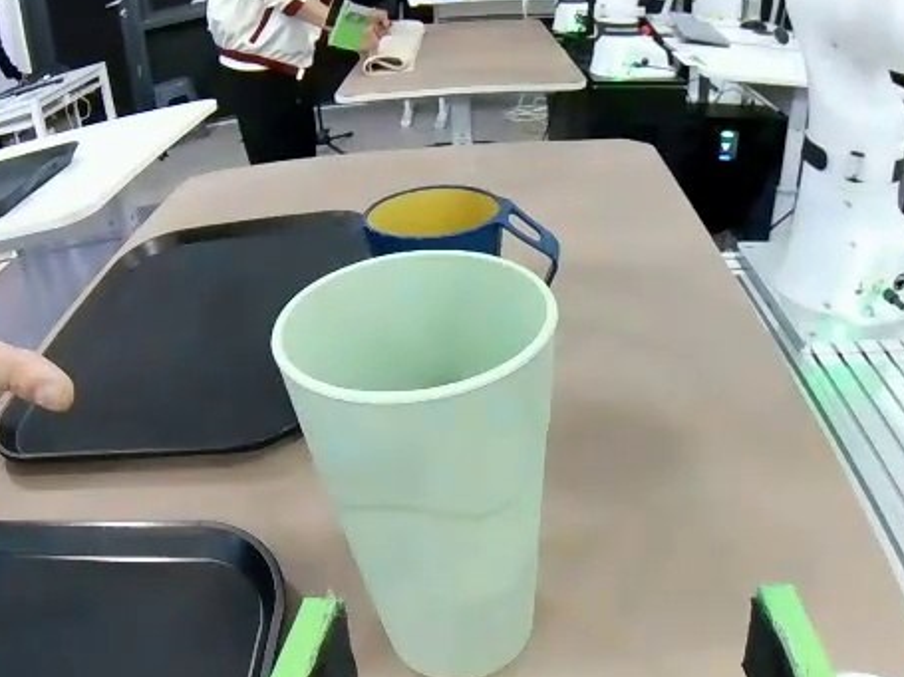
closest to lens, the tray seen at column 66, row 638 or the mug seen at column 428, row 211	tray
the pale mint tumbler grasp width (cm)	7.4
depth to the pale mint tumbler (cm)	26.4
